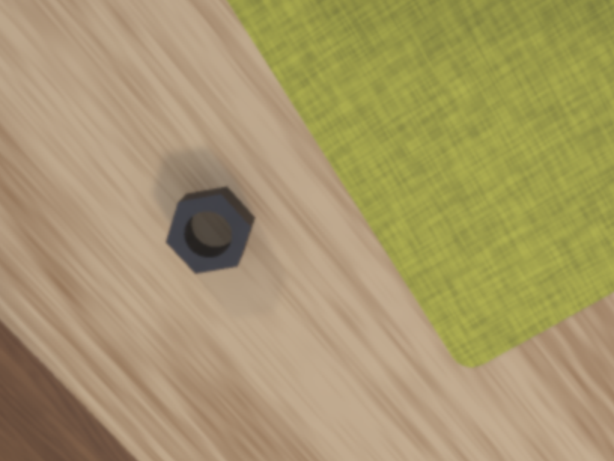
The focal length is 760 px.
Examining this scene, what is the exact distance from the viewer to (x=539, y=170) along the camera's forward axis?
0.388m

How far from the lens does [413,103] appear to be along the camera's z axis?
1.256 feet

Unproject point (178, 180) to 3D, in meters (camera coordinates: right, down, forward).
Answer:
(-0.067, -0.026, 0.401)

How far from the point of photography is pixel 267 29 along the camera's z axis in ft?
1.238

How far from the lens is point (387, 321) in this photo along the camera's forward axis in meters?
0.415

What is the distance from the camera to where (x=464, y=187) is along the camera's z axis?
0.393 meters

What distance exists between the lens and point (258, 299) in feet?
1.363

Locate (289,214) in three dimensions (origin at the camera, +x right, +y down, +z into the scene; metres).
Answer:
(-0.009, -0.008, 0.402)

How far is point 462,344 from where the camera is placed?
1.362 feet

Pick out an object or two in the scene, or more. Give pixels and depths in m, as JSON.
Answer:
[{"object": "nut", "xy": [203, 252], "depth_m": 0.397}]

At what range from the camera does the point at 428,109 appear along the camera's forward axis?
0.383 meters
